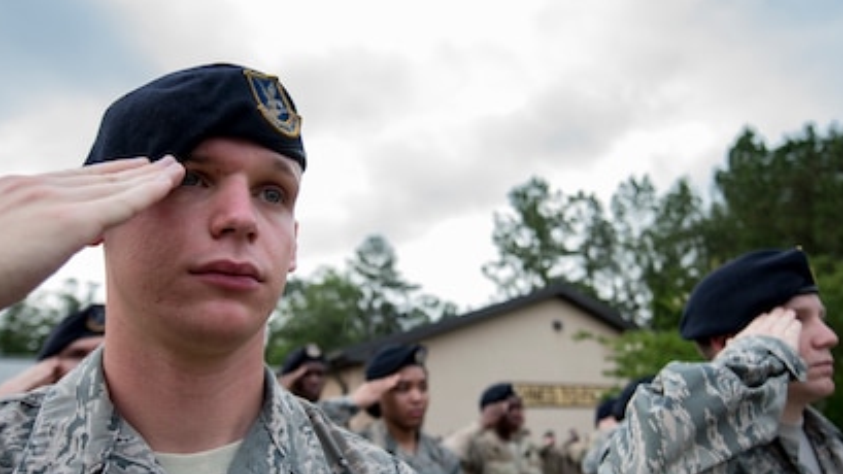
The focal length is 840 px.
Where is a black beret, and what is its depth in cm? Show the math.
Pixel: (200, 116)
Edges: (99, 126), (293, 106)
Size in the image = sqrt((293 - 99)^2 + (126 - 106)^2) = 195 px
Physical size: about 19.0 cm
Depth = focal length * physical size / size in the image = 840 * 19.0 / 195 = 81.8 cm
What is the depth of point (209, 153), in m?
0.81
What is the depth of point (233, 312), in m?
0.78
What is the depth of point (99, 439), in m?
0.80
